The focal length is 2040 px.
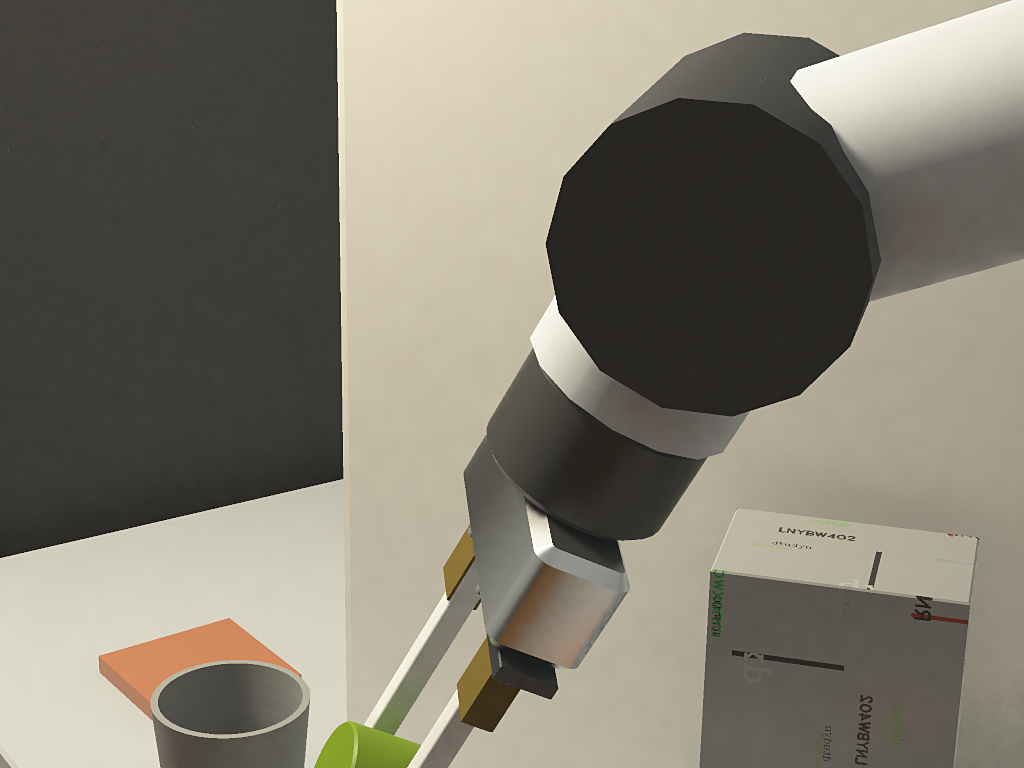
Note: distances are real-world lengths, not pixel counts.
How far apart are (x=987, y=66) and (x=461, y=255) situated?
34.5 centimetres

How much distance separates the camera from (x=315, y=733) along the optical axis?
1018mm

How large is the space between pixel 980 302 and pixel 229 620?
0.478m

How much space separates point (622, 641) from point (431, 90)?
261 millimetres

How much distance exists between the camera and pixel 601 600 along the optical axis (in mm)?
659

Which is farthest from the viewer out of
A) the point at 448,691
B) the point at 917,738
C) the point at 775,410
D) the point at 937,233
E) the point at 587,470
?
the point at 448,691

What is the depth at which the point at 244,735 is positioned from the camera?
81.1cm

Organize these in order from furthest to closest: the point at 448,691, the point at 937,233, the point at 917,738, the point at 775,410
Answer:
the point at 448,691, the point at 775,410, the point at 917,738, the point at 937,233

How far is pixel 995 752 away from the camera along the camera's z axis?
87.7cm

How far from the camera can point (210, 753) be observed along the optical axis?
81.2 centimetres

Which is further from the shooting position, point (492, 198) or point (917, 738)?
point (492, 198)

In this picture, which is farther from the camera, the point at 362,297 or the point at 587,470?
the point at 362,297

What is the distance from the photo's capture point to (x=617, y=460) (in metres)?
0.653

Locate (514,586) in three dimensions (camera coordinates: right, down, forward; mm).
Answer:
(1, 65, 658)

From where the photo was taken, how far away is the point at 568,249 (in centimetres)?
61.4

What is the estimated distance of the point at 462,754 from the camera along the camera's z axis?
0.977 metres

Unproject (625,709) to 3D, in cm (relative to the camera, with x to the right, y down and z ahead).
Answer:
(5.2, 14.9, 93.6)

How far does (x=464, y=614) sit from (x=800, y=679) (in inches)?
5.59

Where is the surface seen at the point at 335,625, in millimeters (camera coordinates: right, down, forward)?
(-97, 133, 1127)

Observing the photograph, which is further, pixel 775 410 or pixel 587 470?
pixel 775 410

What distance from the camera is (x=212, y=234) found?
1244 millimetres

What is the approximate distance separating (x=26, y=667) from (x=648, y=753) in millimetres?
347

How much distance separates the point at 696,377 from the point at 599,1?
10.42 inches
